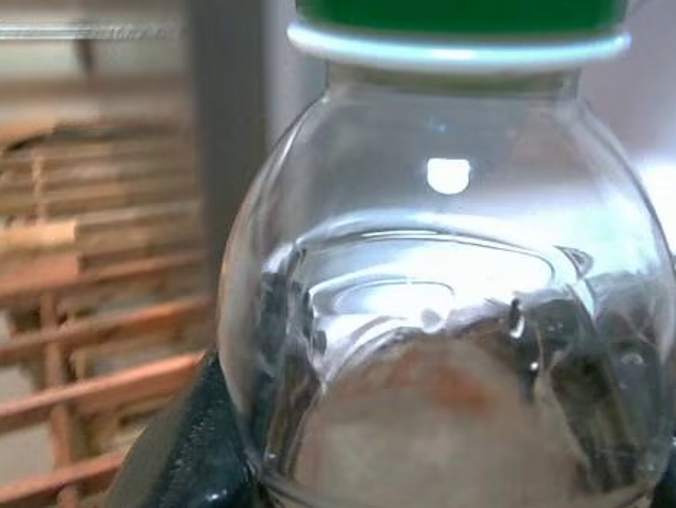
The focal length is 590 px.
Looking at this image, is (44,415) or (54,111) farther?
(54,111)

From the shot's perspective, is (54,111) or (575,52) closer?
(575,52)

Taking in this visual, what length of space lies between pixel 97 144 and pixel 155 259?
233 mm

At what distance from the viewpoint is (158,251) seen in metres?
0.353

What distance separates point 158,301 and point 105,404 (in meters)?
0.088

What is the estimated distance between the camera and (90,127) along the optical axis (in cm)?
55.8

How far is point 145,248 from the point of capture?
375 millimetres

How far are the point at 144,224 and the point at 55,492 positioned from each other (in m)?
0.198

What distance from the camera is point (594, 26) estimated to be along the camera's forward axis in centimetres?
5.9

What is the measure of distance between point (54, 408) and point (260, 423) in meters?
0.228

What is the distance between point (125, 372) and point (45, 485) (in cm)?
6.0

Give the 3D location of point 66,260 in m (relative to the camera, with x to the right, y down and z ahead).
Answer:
(-0.158, 0.004, 0.352)

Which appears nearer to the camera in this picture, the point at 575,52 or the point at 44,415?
the point at 575,52

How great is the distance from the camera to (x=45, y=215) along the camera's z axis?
414 mm

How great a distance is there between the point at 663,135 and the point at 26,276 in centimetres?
44.4

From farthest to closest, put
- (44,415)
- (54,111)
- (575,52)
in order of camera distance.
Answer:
1. (54,111)
2. (44,415)
3. (575,52)

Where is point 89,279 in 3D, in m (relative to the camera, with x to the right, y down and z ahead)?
(-0.139, 0.015, 0.339)

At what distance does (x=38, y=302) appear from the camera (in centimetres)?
33.3

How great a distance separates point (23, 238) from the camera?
37.0cm

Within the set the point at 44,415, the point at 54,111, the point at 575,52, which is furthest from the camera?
the point at 54,111

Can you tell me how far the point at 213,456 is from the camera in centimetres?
6.3

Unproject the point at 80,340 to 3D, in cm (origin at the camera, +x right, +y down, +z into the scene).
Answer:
(-12.9, 4.4, 30.2)

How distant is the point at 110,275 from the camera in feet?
1.127
